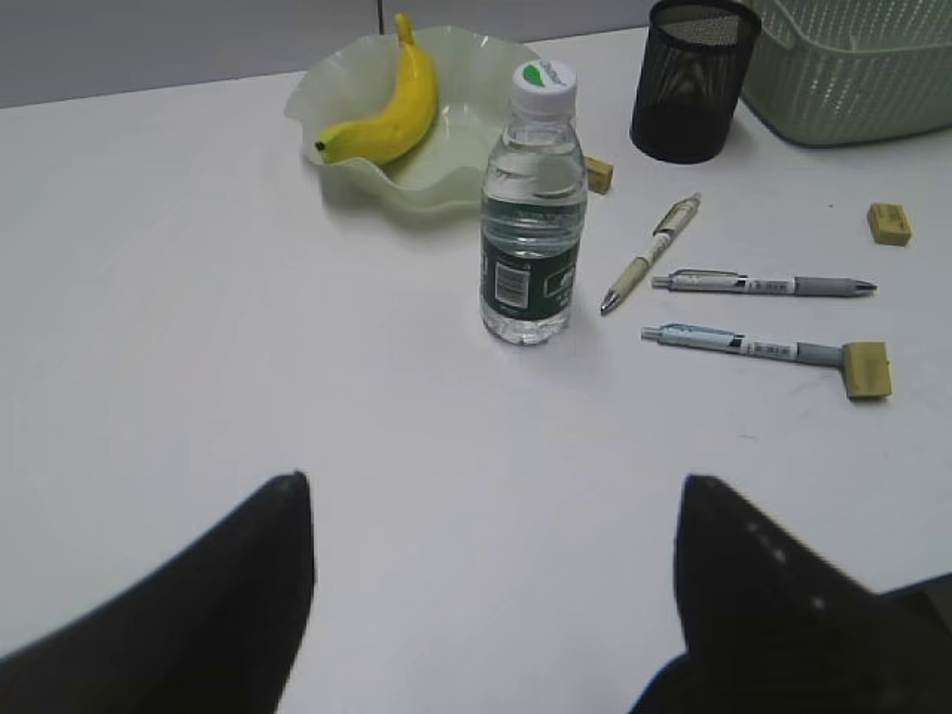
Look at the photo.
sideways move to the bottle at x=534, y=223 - 27 millimetres to the right
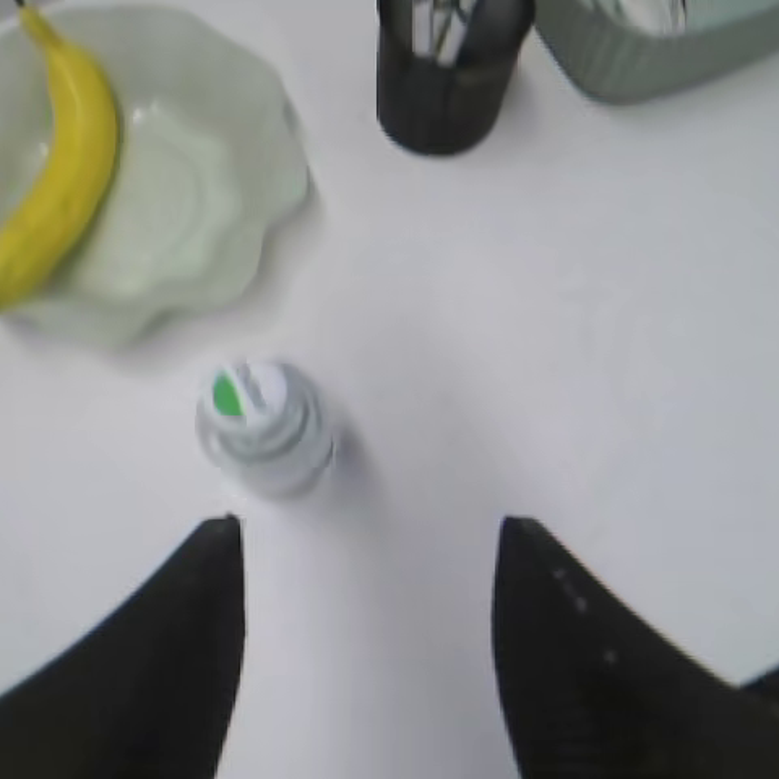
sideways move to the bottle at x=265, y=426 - 34 millimetres to the left
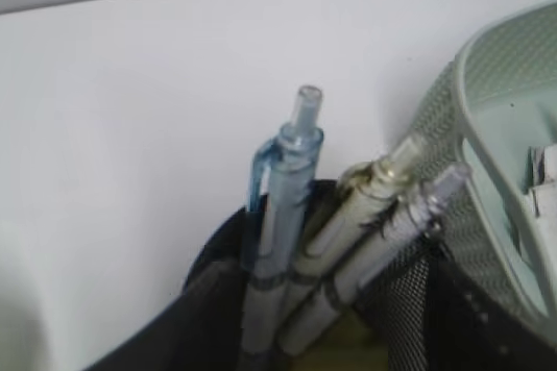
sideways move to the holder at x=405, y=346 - 23 millimetres to the right
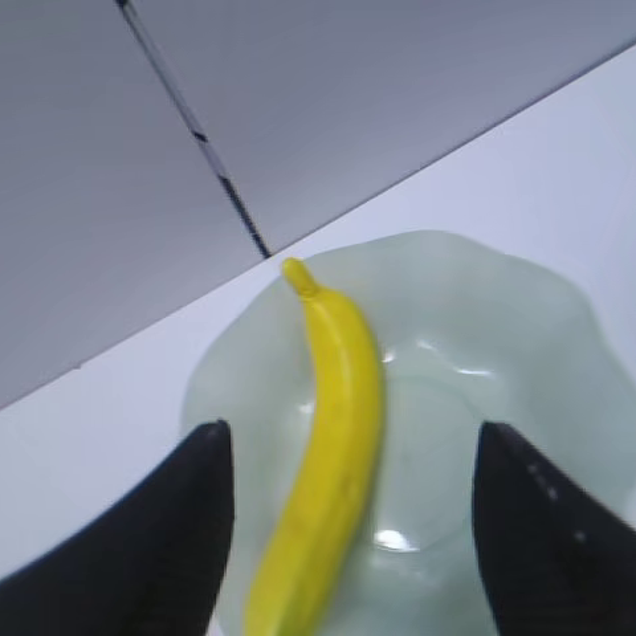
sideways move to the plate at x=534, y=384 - 98 millimetres to the right
